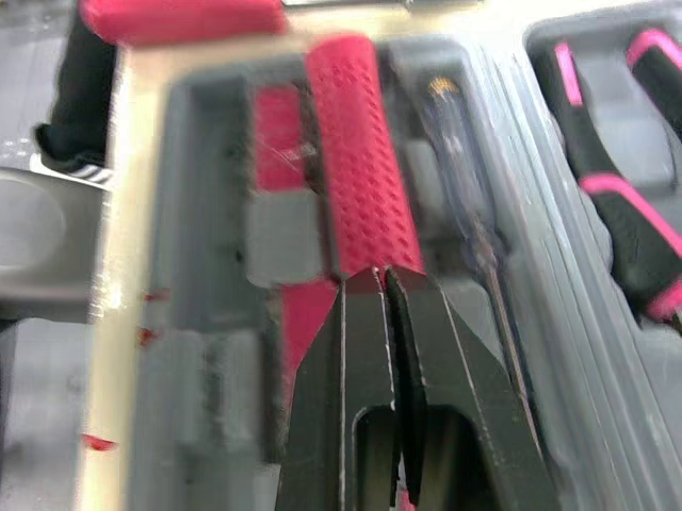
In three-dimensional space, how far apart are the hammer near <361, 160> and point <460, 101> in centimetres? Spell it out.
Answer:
four centimetres
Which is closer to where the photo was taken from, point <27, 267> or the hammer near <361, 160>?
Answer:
the hammer near <361, 160>
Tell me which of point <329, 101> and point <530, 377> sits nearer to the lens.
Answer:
point <530, 377>
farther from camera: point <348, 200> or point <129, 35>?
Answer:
point <129, 35>
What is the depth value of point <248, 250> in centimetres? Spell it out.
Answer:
thirteen centimetres
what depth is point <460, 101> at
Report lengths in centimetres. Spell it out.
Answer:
fourteen centimetres
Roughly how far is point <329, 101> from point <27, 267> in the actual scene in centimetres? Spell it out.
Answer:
twenty-two centimetres
